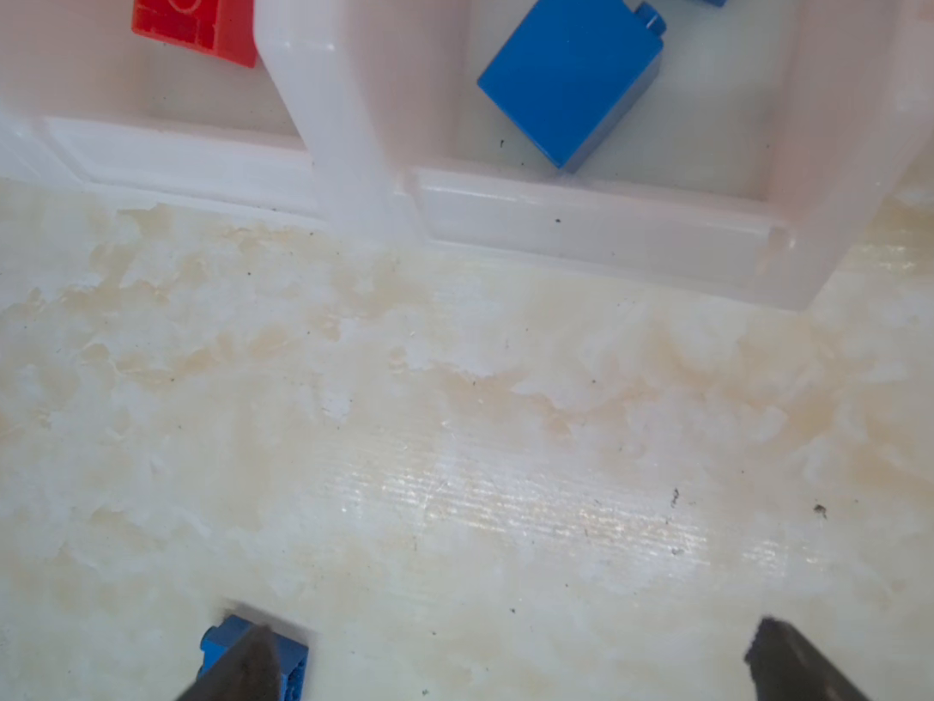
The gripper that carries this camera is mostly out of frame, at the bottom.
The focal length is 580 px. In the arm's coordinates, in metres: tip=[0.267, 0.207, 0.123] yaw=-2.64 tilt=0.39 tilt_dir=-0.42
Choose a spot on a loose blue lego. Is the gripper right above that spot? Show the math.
Loose blue lego: at (298, 669)
Spot straight below the gripper: (586, 430)
Offset right in the picture ≈ -0.119 m
Offset up in the picture ≈ -0.106 m
Picture right, in the arm's axes = (cos(yaw), sin(yaw)) = (cos(-2.64), sin(-2.64)) = (-0.877, -0.481)
Picture up, in the arm's axes = (-sin(yaw), cos(yaw)) = (0.481, -0.877)
Move = offset right · picture right + offset up · picture up = -0.119 · (-0.877, -0.481) + (-0.106) · (0.481, -0.877) = (0.053, 0.150) m
Target = tip + move = (0.267, 0.207) + (0.053, 0.150) = (0.320, 0.357) m
Distance to move = √(0.053² + 0.150²) = 0.159 m
Lined up (within 0.02 m)? 0.159 ≥ 0.02, so no
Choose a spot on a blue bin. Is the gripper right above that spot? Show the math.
Blue bin: at (574, 218)
Spot straight below the gripper: (586, 430)
Offset right in the picture ≈ 0.001 m
Offset up in the picture ≈ 0.067 m
Picture right, in the arm's axes = (cos(yaw), sin(yaw)) = (cos(-2.64), sin(-2.64)) = (-0.877, -0.481)
Picture up, in the arm's axes = (-sin(yaw), cos(yaw)) = (0.481, -0.877)
Move = offset right · picture right + offset up · picture up = 0.001 · (-0.877, -0.481) + 0.067 · (0.481, -0.877) = (0.031, -0.059) m
Target = tip + move = (0.267, 0.207) + (0.031, -0.059) = (0.298, 0.148) m
Distance to move = √(0.031² + (-0.059)²) = 0.067 m
Lined up (within 0.02 m)? 0.067 ≥ 0.02, so no
